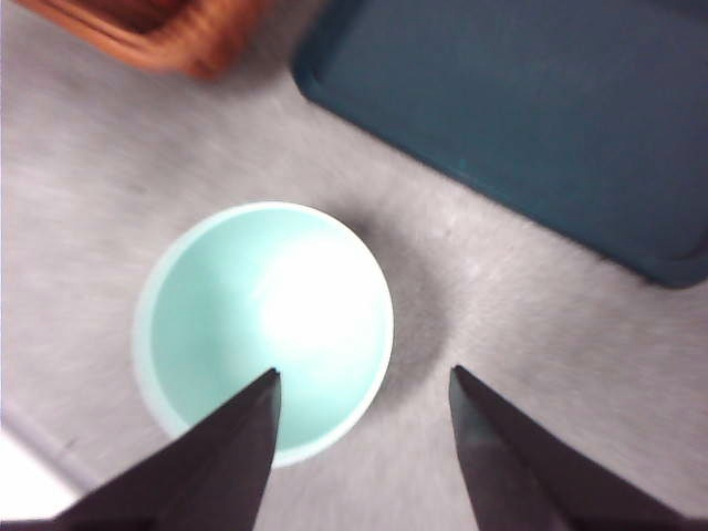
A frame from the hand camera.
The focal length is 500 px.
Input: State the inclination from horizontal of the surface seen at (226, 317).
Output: 56 deg
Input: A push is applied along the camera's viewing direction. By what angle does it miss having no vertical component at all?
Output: 73 deg
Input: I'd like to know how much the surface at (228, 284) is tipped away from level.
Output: 67 deg
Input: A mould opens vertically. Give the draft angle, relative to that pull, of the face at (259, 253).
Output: 16 deg
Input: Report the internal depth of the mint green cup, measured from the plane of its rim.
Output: 5.9 centimetres
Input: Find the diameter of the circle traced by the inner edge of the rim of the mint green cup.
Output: 11.0 centimetres
